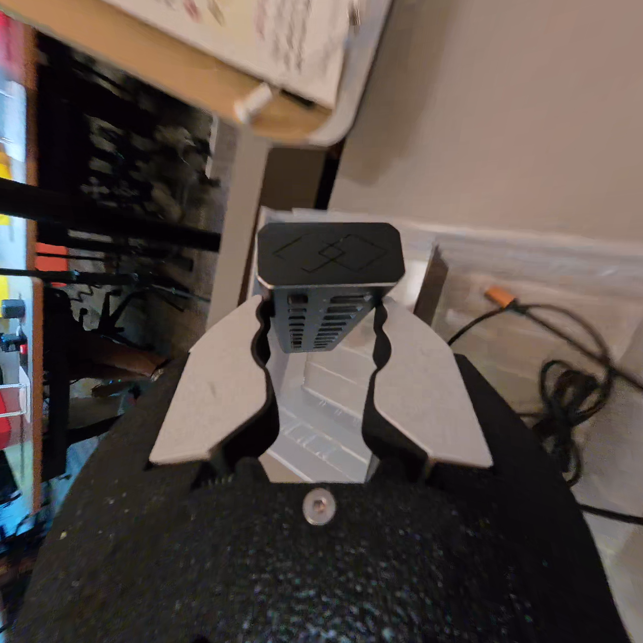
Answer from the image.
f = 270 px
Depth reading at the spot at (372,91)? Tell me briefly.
Depth: 276 millimeters.
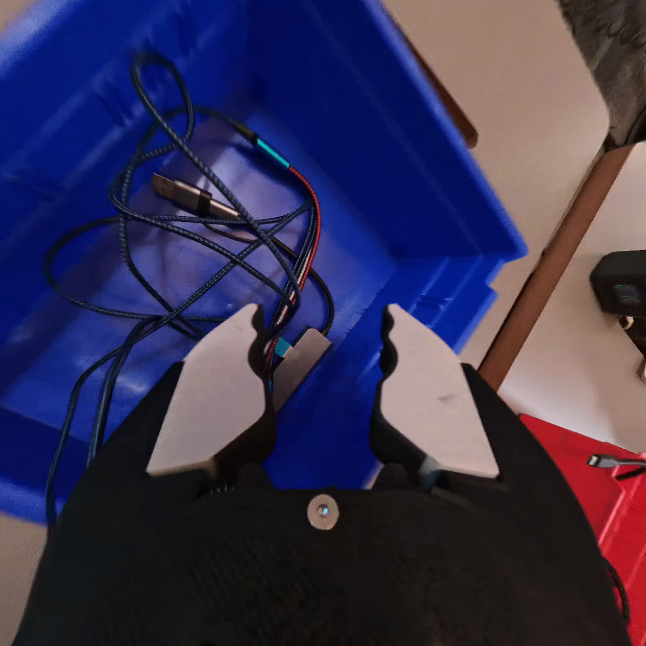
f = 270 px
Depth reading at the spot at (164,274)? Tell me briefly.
Depth: 189 millimeters.
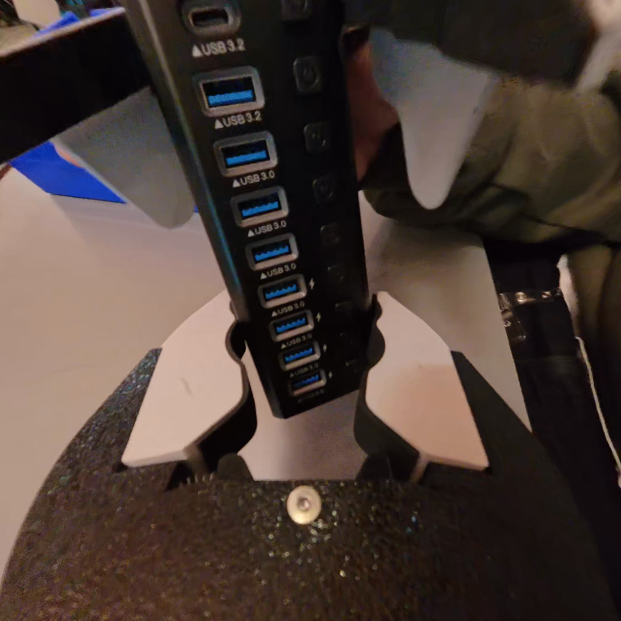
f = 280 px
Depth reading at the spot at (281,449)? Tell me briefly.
Depth: 179 millimeters.
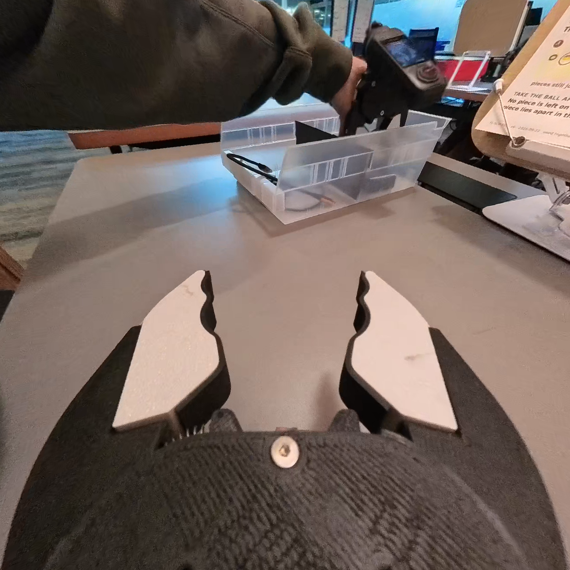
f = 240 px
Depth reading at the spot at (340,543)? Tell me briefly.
Depth: 39 millimeters.
